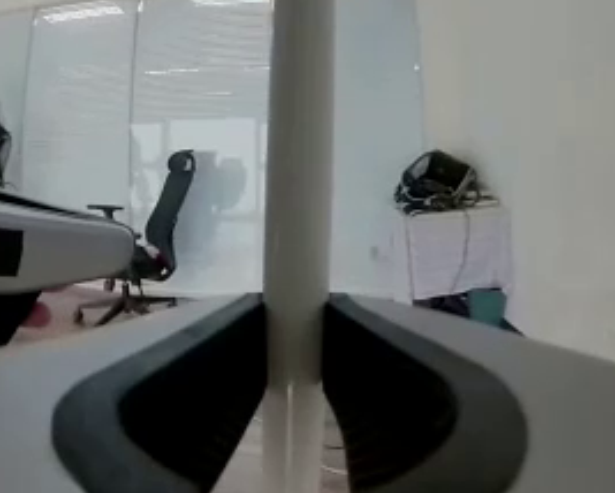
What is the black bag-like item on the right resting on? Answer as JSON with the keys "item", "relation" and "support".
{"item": "black bag-like item", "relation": "on", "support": "table with a white cover"}
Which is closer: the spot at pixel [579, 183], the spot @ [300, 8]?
spot @ [300, 8]
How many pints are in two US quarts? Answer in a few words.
Four pints
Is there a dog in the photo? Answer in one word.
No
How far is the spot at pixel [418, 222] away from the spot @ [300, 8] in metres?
1.82
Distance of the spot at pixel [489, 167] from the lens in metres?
1.94
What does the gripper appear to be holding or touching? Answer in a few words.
A pale upright pole
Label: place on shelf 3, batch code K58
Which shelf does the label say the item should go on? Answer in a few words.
Shelf 3
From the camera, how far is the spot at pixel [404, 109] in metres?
2.26
